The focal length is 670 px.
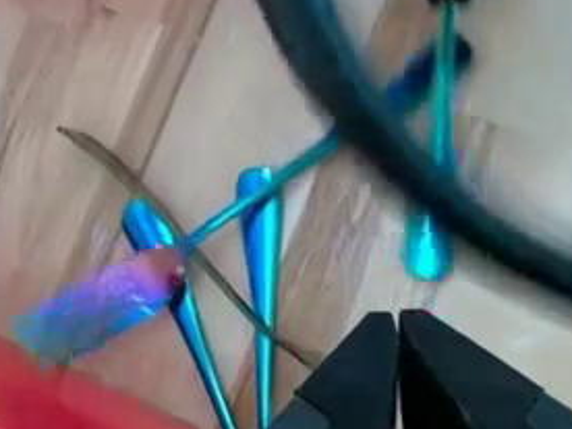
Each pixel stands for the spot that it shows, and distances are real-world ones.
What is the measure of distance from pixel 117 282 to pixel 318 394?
0.707 ft

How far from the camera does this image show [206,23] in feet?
0.946

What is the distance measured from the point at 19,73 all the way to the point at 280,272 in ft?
0.501

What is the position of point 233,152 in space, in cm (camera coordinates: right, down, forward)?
(-2.1, -2.5, 27.6)

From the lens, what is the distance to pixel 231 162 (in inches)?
10.86

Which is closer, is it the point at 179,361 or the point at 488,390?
the point at 488,390

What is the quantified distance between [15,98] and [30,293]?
87 mm

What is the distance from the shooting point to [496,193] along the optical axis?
244 millimetres

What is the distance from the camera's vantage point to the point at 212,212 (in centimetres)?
27.5

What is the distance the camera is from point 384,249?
0.253 metres

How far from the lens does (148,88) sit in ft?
0.957

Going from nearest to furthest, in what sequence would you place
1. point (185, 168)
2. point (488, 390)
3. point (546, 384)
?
1. point (488, 390)
2. point (546, 384)
3. point (185, 168)

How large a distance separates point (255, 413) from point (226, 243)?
67 millimetres

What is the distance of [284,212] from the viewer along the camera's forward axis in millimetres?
266

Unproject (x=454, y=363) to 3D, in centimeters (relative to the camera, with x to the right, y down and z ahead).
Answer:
(2.1, 1.8, 8.0)

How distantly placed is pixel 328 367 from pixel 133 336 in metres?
0.210

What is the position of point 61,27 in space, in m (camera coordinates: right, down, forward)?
(-0.099, -0.083, 0.309)

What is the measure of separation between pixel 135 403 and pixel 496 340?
0.141 meters

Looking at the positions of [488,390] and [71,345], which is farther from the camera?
[71,345]

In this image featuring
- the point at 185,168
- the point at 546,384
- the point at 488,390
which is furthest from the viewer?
the point at 185,168

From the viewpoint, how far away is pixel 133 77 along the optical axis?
29.5 centimetres

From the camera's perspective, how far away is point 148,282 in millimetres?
265

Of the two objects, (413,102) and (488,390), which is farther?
(413,102)
